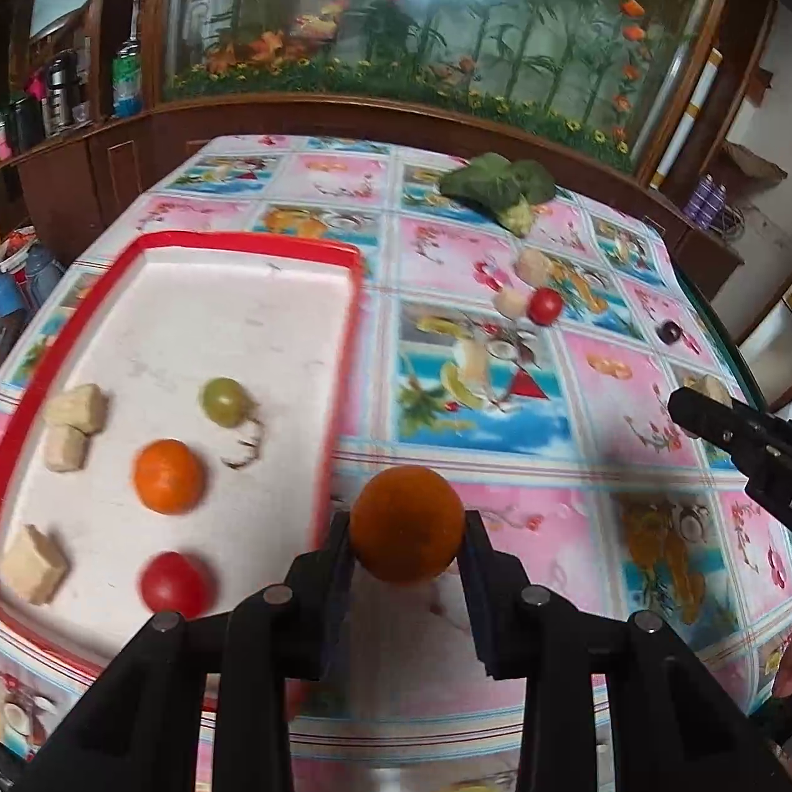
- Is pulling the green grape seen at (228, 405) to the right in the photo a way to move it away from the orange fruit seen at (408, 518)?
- no
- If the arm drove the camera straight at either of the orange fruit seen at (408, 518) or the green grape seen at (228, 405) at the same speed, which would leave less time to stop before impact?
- the orange fruit
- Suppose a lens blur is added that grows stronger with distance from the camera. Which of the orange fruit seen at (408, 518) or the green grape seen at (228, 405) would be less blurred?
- the orange fruit
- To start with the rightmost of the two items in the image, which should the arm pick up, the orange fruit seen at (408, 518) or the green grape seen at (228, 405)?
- the orange fruit
